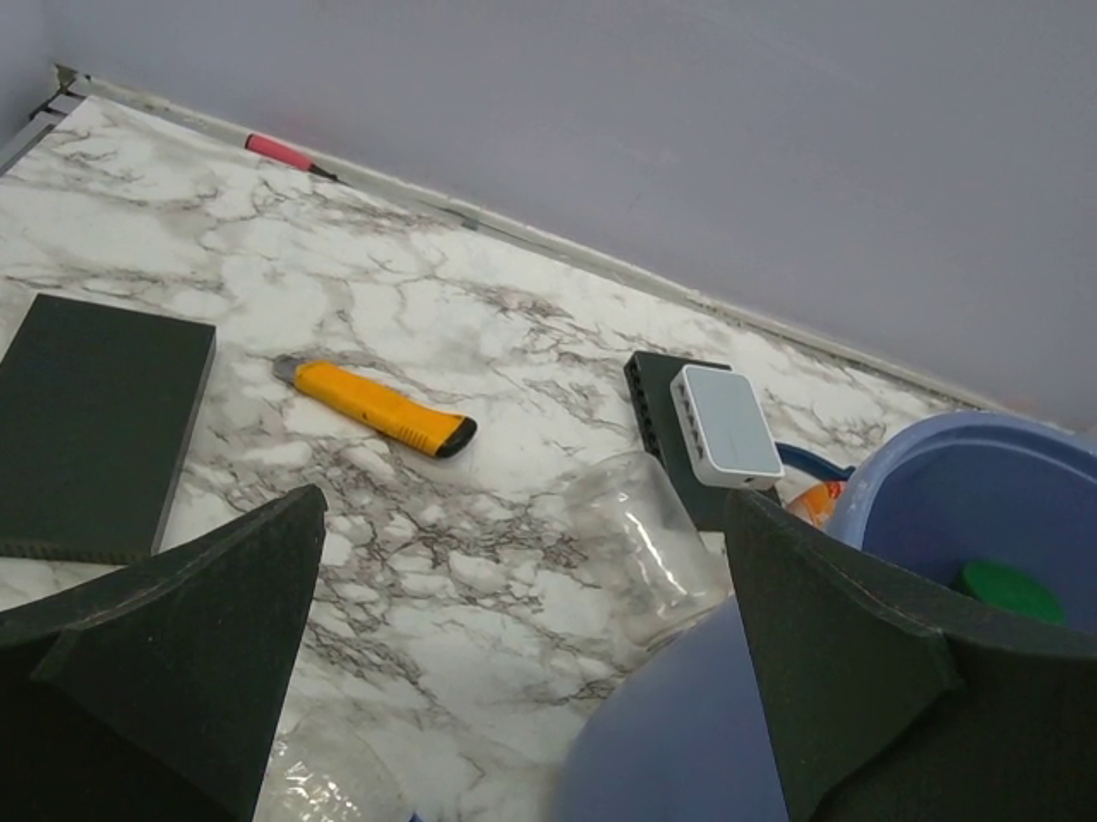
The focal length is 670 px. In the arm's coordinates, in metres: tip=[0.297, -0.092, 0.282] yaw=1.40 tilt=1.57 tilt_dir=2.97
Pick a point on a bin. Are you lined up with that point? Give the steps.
Bin: pixel (962, 497)
Spot straight below the gripper: (340, 766)
Offset right in the picture ≈ 0.198 m
Offset up in the picture ≈ 0.067 m
Picture right, in the arm's axes = (cos(yaw), sin(yaw)) = (cos(1.40), sin(1.40)) = (0.170, 0.985)
Picture up, in the arm's axes = (-sin(yaw), cos(yaw)) = (-0.985, 0.170)
Move = offset right × picture right + offset up × picture up = 0.198 × (0.170, 0.985) + 0.067 × (-0.985, 0.170) = (-0.032, 0.206) m
Target = tip + move = (0.297, -0.092) + (-0.032, 0.206) = (0.265, 0.114) m
Length of the move = √((-0.032)² + 0.206²) = 0.208 m
Lined up (within 0.02 m)? 0.208 ≥ 0.02, so no
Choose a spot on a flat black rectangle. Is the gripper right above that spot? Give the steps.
Flat black rectangle: pixel (95, 420)
Spot straight below the gripper: (340, 766)
Offset right in the picture ≈ -0.170 m
Offset up in the picture ≈ 0.157 m
Picture right, in the arm's axes = (cos(yaw), sin(yaw)) = (cos(1.40), sin(1.40)) = (0.170, 0.985)
Picture up, in the arm's axes = (-sin(yaw), cos(yaw)) = (-0.985, 0.170)
Move = offset right × picture right + offset up × picture up = -0.170 × (0.170, 0.985) + 0.157 × (-0.985, 0.170) = (-0.184, -0.141) m
Target = tip + move = (0.297, -0.092) + (-0.184, -0.141) = (0.113, -0.233) m
Length of the move = √((-0.184)² + (-0.141)²) = 0.232 m
Lined up (within 0.02 m)? 0.232 ≥ 0.02, so no
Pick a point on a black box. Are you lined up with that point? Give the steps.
Black box: pixel (660, 403)
Spot straight below the gripper: (340, 766)
Offset right in the picture ≈ 0.197 m
Offset up in the picture ≈ 0.280 m
Picture right, in the arm's axes = (cos(yaw), sin(yaw)) = (cos(1.40), sin(1.40)) = (0.170, 0.985)
Picture up, in the arm's axes = (-sin(yaw), cos(yaw)) = (-0.985, 0.170)
Move = offset right × picture right + offset up × picture up = 0.197 × (0.170, 0.985) + 0.280 × (-0.985, 0.170) = (-0.242, 0.242) m
Target = tip + move = (0.297, -0.092) + (-0.242, 0.242) = (0.055, 0.150) m
Length of the move = √((-0.242)² + 0.242²) = 0.342 m
Lined up (within 0.02 m)? 0.342 ≥ 0.02, so no
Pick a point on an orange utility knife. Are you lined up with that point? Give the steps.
Orange utility knife: pixel (377, 406)
Spot straight below the gripper: (340, 766)
Offset right in the picture ≈ -0.021 m (measured in the arm's xy plane; from this camera angle, the point appears right of the landing spot)
Offset up in the picture ≈ 0.215 m
Picture right, in the arm's axes = (cos(yaw), sin(yaw)) = (cos(1.40), sin(1.40)) = (0.170, 0.985)
Picture up, in the arm's axes = (-sin(yaw), cos(yaw)) = (-0.985, 0.170)
Move = offset right × picture right + offset up × picture up = -0.021 × (0.170, 0.985) + 0.215 × (-0.985, 0.170) = (-0.215, 0.016) m
Target = tip + move = (0.297, -0.092) + (-0.215, 0.016) = (0.082, -0.076) m
Length of the move = √((-0.215)² + 0.016²) = 0.216 m
Lined up (within 0.02 m)? 0.216 ≥ 0.02, so no
